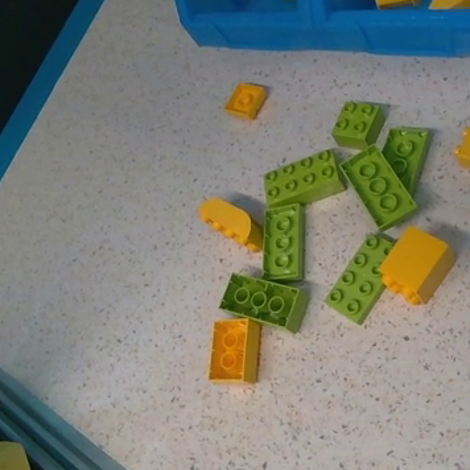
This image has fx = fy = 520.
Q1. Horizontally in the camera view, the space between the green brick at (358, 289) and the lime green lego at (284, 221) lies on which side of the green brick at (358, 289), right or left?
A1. left

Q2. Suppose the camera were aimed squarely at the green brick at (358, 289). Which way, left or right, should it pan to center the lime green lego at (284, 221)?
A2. left

